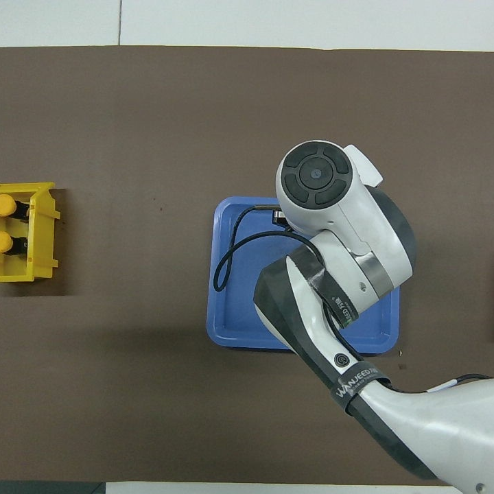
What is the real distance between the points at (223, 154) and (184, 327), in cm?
32.7
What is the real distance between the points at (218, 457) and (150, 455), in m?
0.119
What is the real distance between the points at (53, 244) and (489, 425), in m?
0.793
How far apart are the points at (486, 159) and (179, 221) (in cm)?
58.4
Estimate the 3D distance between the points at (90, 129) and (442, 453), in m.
0.823
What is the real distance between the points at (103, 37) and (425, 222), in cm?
71.0
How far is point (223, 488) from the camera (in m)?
0.812
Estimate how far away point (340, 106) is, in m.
0.890
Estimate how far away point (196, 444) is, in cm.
81.5
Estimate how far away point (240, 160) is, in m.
0.880
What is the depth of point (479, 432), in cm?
35.8
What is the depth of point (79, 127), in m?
0.882
